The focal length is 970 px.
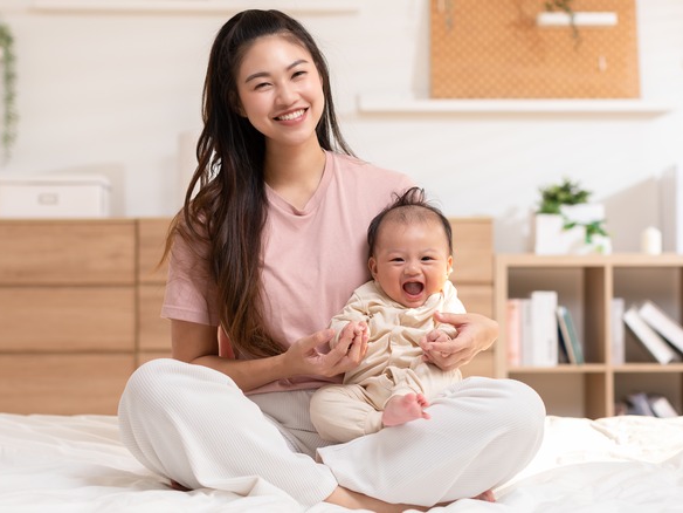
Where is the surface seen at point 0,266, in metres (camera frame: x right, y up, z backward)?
(-1.23, -0.04, -3.46)

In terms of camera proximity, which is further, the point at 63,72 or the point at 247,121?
the point at 63,72

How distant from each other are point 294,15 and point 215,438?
272 cm

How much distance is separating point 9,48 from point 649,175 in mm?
2619

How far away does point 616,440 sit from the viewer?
2026mm

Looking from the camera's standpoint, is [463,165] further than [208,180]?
Yes

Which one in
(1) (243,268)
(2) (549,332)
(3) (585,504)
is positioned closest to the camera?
(3) (585,504)

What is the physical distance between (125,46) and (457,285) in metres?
1.64

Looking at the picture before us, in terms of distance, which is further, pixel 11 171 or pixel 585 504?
pixel 11 171

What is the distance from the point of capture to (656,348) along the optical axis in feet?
11.9

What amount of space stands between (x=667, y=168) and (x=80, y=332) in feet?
7.88

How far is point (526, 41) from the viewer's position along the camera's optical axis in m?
3.89

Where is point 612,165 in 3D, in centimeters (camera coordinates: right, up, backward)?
(110, 37, -395)

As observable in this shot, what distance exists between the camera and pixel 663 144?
3.96 metres

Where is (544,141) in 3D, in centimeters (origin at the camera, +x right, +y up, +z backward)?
(82, 47, -393)

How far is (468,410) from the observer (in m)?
1.43

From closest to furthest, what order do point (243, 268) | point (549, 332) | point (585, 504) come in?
point (585, 504)
point (243, 268)
point (549, 332)

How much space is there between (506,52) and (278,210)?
7.40 ft

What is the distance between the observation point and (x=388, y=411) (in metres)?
1.44

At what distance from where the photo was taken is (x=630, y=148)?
3950 millimetres

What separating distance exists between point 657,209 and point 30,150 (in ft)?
8.32

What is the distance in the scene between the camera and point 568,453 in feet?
6.15

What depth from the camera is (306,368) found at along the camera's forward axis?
1631 millimetres
